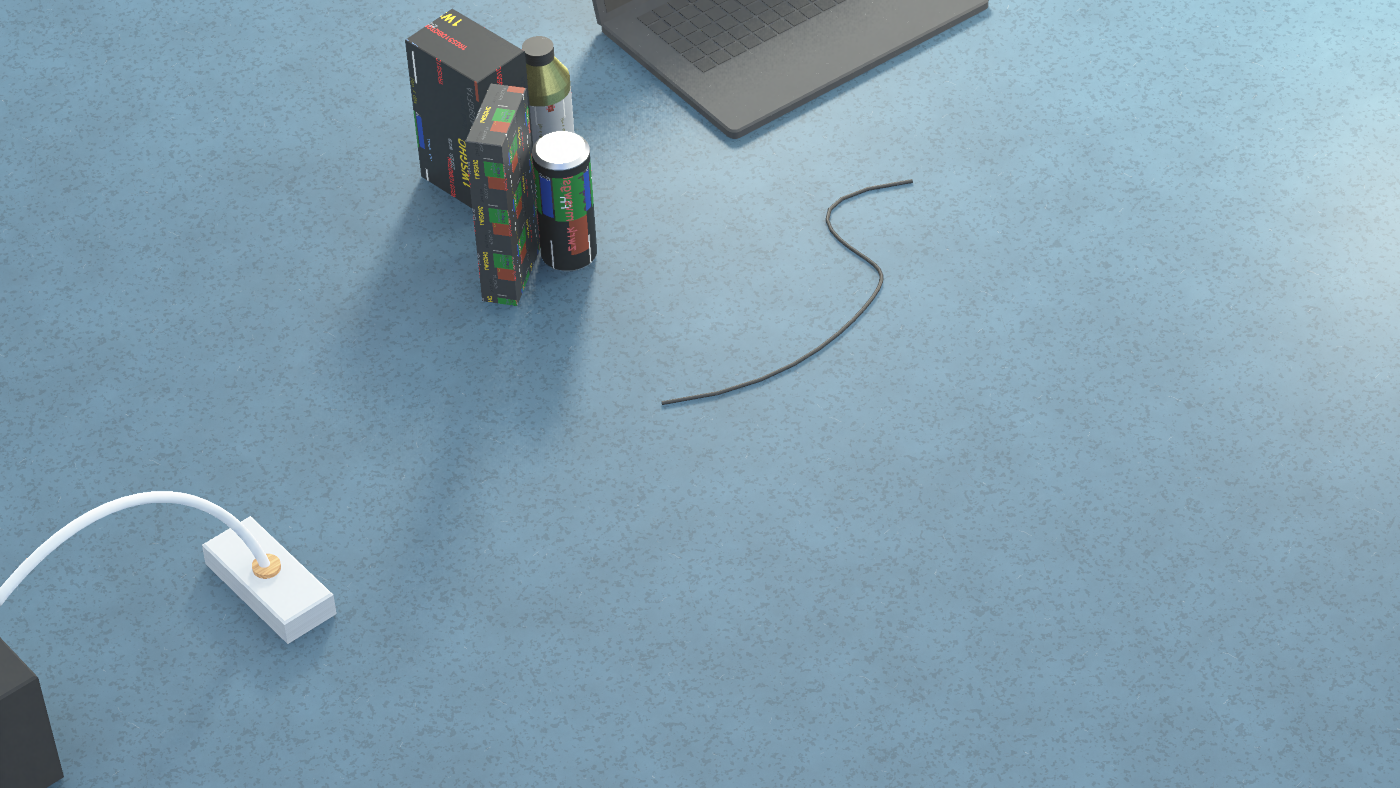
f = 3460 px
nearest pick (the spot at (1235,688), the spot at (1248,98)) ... the spot at (1235,688)
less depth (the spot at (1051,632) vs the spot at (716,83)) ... the spot at (1051,632)
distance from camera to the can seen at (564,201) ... 317 centimetres
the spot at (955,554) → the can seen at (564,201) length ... 51 centimetres
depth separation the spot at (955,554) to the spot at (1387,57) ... 45 centimetres
